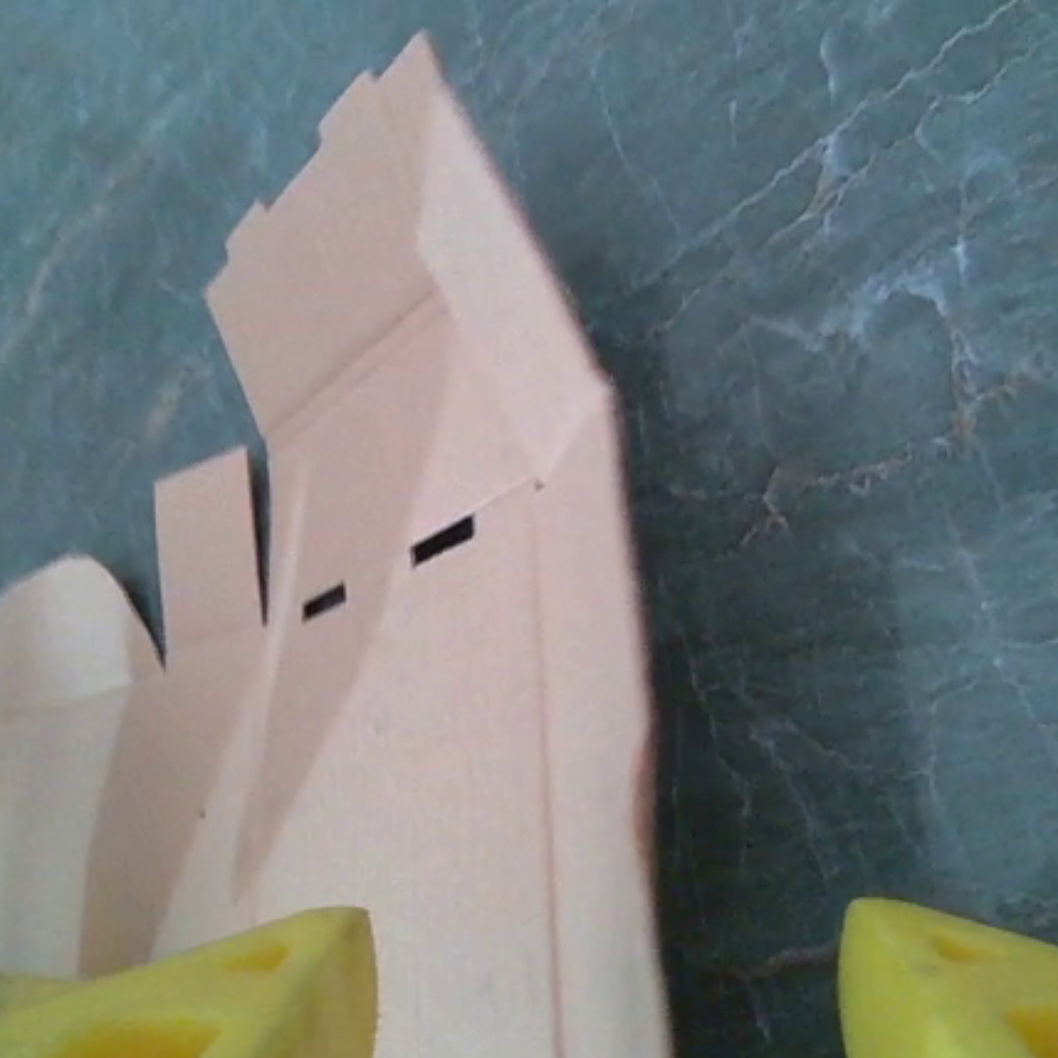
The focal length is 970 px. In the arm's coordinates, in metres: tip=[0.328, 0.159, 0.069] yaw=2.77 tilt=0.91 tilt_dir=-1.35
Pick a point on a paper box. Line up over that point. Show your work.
Paper box: at (468, 740)
Where the gripper would land: (829, 912)
Error right in the image: about -0.058 m
Error up in the image: about 0.027 m
Image right, in the arm's axes = (cos(yaw), sin(yaw)) = (cos(2.77), sin(2.77)) = (-0.932, 0.363)
Image up, in the arm's axes = (-sin(yaw), cos(yaw)) = (-0.363, -0.932)
Move = error right * image right + error up * image up = -0.058 * (-0.932, 0.363) + 0.027 * (-0.363, -0.932) = (0.044, -0.046) m
Goal = tip + move = (0.328, 0.159) + (0.044, -0.046) = (0.372, 0.113) m
Distance to move = sqrt(0.044^2 + (-0.046)^2) = 0.064 m
Lined up before the move (within 0.02 m)? 0.064 >= 0.02, so no
